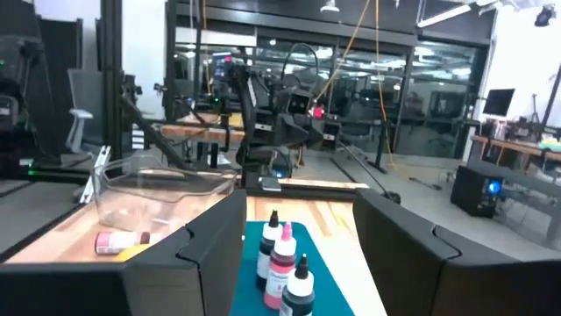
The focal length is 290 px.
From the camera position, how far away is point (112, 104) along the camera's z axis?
2.251 feet

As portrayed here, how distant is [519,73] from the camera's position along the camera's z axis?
3.874 metres

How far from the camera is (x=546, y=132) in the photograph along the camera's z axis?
10.754 ft

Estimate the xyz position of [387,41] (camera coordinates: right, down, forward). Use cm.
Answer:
(181.1, -189.0, 471.0)

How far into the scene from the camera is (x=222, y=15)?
4.692 meters

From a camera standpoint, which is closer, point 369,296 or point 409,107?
point 369,296

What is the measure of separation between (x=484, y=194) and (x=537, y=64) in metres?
1.976

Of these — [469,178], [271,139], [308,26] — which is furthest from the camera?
[308,26]

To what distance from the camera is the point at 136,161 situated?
2.202 ft

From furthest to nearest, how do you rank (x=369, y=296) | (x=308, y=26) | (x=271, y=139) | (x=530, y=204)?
(x=308, y=26) → (x=530, y=204) → (x=271, y=139) → (x=369, y=296)

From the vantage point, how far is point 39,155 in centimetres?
74.9

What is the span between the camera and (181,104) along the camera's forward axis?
2070 mm

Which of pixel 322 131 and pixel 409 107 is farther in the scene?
pixel 409 107

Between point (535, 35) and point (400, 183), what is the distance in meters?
2.641

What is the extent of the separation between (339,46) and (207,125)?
3.670 meters

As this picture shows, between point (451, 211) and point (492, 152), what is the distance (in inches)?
36.45

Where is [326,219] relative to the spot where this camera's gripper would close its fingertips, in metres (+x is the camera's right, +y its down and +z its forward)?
(0.103, 0.137, 0.575)

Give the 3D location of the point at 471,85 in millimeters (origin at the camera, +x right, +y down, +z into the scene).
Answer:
(3398, -1230, 4978)

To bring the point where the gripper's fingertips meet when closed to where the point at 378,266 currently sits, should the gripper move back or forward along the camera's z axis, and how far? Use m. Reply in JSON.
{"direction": "back", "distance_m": 0.022}

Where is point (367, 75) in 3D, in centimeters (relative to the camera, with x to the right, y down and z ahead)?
(152.2, -136.2, 487.9)

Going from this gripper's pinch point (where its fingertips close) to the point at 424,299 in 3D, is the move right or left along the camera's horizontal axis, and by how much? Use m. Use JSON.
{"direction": "right", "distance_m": 0.023}

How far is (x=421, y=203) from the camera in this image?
136.42 inches

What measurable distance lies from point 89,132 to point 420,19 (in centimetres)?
481.8

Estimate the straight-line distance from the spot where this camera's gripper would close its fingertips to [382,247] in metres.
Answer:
0.033

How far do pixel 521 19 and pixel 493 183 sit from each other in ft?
8.865

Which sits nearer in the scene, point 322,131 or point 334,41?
point 322,131

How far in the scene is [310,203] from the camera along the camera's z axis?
30.57 inches
